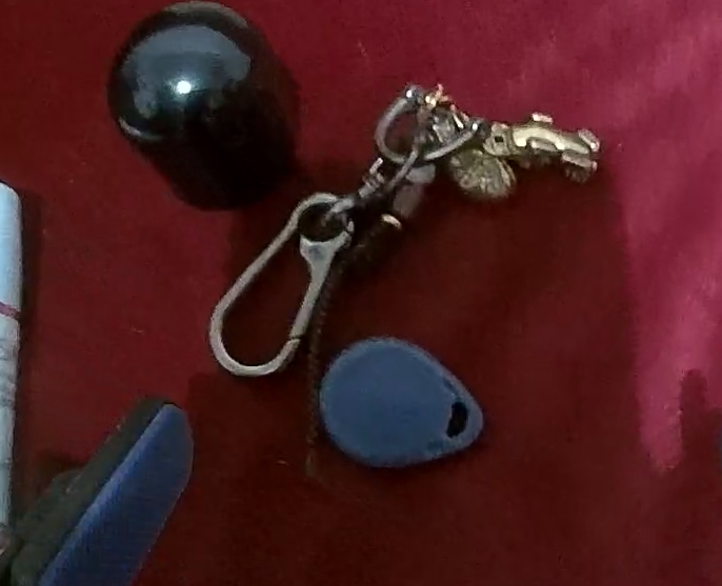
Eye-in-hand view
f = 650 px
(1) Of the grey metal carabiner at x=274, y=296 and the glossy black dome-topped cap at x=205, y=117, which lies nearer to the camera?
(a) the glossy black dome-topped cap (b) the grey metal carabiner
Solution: (a) the glossy black dome-topped cap
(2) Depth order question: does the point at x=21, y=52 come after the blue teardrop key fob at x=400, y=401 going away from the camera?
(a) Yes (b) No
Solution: (a) Yes
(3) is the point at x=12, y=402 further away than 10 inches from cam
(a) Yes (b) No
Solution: (b) No
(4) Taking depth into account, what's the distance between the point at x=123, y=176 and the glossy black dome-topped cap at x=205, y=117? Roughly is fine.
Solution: 2 inches
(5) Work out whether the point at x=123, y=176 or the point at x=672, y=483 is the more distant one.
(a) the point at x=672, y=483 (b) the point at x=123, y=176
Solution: (b) the point at x=123, y=176
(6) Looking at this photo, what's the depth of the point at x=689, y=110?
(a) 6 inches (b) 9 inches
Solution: (a) 6 inches
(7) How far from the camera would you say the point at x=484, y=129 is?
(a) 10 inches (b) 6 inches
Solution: (b) 6 inches
